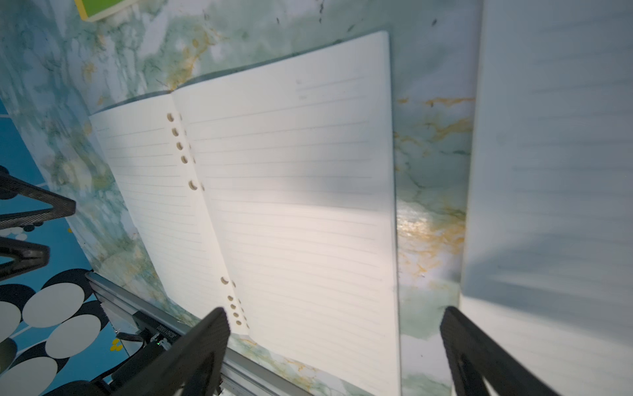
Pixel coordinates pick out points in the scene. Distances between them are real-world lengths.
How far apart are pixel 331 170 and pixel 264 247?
0.078 metres

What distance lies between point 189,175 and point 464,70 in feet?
0.597

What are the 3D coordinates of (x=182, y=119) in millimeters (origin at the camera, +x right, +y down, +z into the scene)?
(-100, -49, 154)

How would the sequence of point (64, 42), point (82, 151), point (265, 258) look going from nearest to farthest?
point (265, 258), point (64, 42), point (82, 151)

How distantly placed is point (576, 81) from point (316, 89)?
0.094 m

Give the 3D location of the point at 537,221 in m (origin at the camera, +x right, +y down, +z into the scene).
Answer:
(0.083, 0.010, 0.087)

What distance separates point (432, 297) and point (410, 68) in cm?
10.6

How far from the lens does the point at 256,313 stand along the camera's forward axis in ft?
0.625

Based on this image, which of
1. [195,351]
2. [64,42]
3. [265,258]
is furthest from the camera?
[64,42]

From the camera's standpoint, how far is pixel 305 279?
0.151 m

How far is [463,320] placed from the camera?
0.079m

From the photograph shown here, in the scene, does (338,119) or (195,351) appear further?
(338,119)

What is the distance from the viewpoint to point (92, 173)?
256 mm

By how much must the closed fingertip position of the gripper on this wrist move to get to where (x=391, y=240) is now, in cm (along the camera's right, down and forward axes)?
(3.4, -2.8, 2.1)

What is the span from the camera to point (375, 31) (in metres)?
0.092

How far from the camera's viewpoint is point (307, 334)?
0.553 ft

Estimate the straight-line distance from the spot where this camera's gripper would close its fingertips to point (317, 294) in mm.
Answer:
57

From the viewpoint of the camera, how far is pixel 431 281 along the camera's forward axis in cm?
11.5

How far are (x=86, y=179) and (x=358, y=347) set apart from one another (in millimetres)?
354

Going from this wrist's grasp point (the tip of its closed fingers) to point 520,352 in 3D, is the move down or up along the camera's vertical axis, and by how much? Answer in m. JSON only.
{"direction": "down", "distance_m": 0.020}

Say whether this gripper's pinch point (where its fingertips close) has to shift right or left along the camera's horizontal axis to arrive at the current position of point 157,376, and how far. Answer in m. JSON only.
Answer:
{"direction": "left", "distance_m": 0.052}

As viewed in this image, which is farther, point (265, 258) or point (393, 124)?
point (265, 258)

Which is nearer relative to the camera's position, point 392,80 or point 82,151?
point 392,80

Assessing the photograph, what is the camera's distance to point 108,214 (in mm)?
274

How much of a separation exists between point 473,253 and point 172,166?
0.209m

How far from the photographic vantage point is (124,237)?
27.7 centimetres

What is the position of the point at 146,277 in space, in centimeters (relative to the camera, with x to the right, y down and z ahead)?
(-23.4, 10.0, 28.7)
